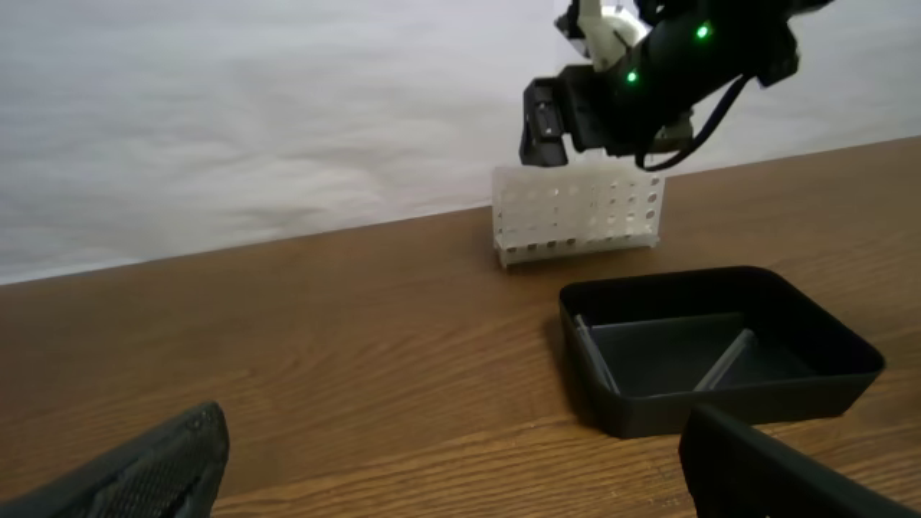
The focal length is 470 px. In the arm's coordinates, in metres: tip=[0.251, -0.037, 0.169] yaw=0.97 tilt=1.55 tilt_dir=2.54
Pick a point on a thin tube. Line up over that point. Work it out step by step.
Thin tube: at (726, 364)
Going straight down, the gripper lands: below the picture
Offset right in the picture ~ 0.193 m
Offset up in the picture ~ 0.214 m
Picture right, in the arm's axes = (cos(yaw), sin(yaw)) = (cos(0.97), sin(0.97)) = (0.565, 0.825)
Picture up, in the arm's axes = (-sin(yaw), cos(yaw)) = (-0.825, 0.565)
Move = offset right * picture right + offset up * picture up = 0.193 * (0.565, 0.825) + 0.214 * (-0.825, 0.565) = (-0.068, 0.280) m
Target = tip + move = (0.251, -0.037) + (-0.068, 0.280) = (0.183, 0.243) m
Length of the move = sqrt((-0.068)**2 + 0.280**2) = 0.288 m
Lined up before the move (within 0.02 m)? 0.288 >= 0.02, so no
